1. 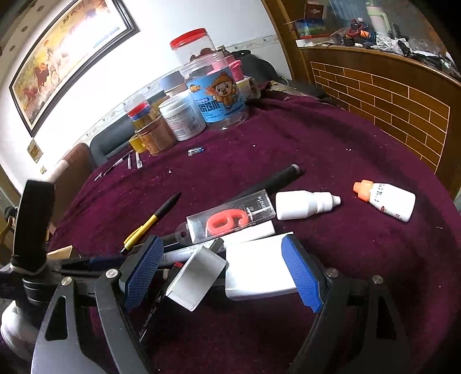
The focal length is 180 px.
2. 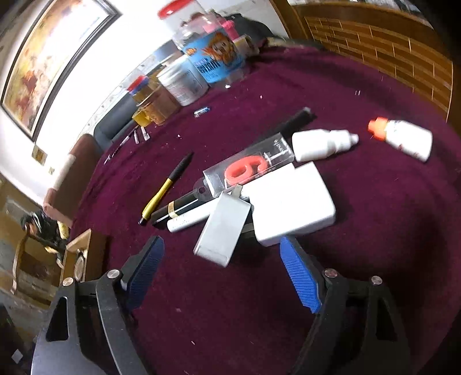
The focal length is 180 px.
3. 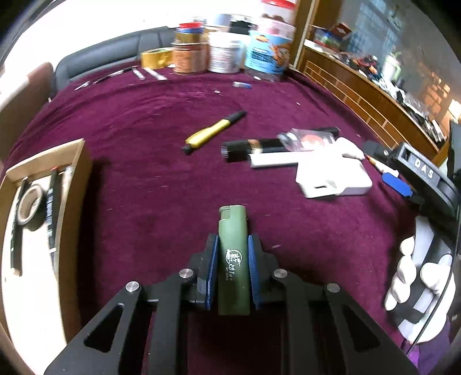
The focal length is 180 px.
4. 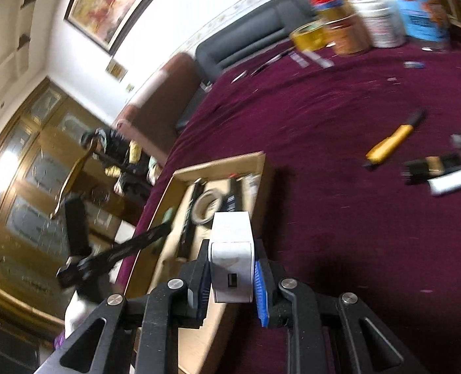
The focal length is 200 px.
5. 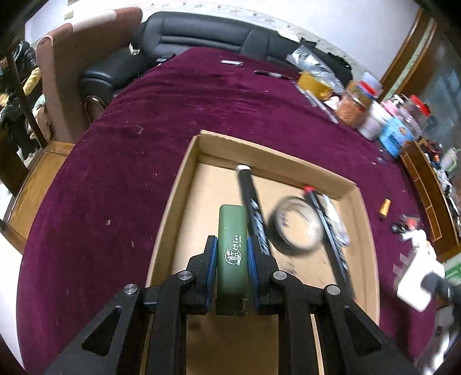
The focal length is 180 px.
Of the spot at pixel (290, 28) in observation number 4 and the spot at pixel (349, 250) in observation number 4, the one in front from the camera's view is the spot at pixel (349, 250) in observation number 4.
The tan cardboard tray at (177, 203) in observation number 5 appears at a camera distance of 130mm.
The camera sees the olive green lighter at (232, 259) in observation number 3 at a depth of 100mm.
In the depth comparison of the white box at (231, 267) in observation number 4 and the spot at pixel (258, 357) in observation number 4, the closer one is the white box at (231, 267) in observation number 4.
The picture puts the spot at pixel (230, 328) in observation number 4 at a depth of 169mm.
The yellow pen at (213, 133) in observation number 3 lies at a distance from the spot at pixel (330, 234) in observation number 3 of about 179mm.
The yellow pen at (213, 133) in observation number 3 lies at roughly 211mm from the camera.
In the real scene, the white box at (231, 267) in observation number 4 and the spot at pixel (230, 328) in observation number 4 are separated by 121mm, point to point.
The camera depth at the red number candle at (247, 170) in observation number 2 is 165mm.
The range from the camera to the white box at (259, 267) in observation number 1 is 117mm.
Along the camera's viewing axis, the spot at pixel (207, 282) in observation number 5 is 76mm out.
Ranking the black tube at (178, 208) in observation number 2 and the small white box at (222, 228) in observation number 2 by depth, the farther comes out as the black tube.
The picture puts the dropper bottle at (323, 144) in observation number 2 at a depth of 131mm.
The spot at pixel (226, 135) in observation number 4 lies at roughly 400mm from the camera.
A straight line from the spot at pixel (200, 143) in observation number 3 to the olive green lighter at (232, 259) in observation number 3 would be 145mm long.
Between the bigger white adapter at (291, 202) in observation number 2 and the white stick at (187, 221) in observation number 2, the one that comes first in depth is the bigger white adapter.
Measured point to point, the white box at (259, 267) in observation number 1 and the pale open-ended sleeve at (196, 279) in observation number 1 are 47mm apart.
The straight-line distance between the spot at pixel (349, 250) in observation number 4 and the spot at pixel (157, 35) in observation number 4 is 2152mm.
